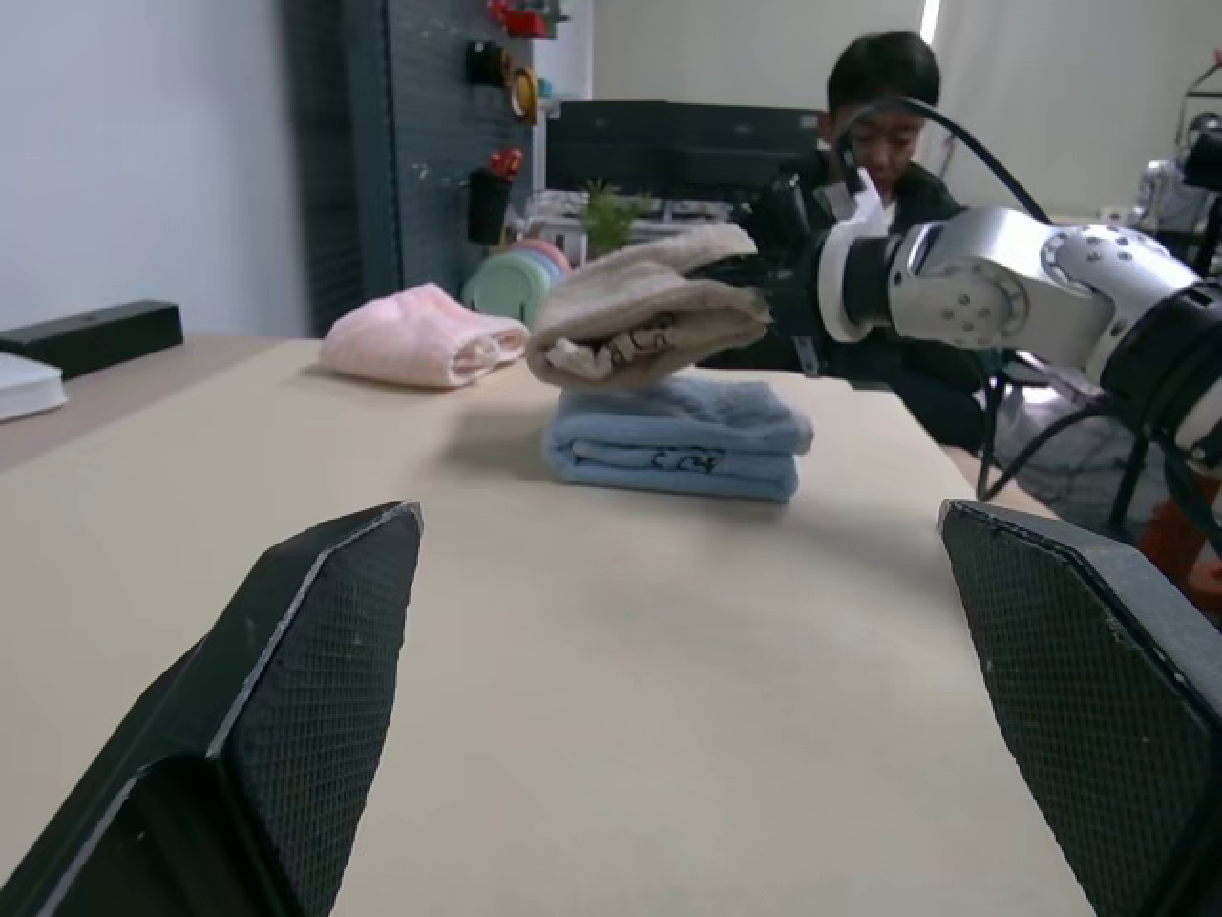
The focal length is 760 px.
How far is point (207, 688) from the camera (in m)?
0.060
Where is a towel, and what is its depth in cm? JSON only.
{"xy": [690, 434], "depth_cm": 45.0}
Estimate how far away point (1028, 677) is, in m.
0.079
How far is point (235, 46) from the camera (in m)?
0.929
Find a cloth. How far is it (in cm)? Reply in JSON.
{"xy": [625, 323], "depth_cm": 45.0}
